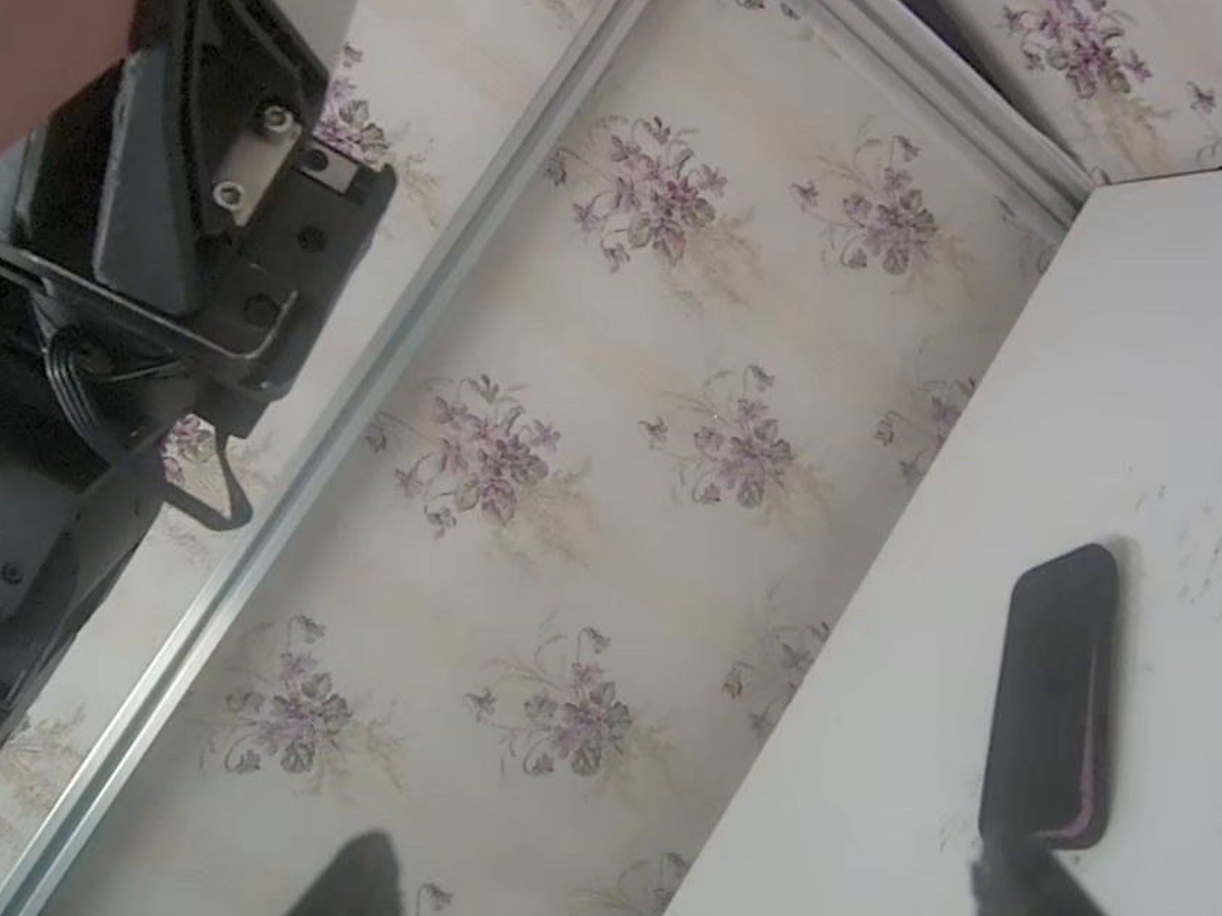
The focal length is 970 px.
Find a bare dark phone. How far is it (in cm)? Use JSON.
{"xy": [1049, 745], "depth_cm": 48.7}
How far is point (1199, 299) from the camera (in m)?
0.602
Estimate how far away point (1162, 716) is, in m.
0.458
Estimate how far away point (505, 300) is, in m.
0.738
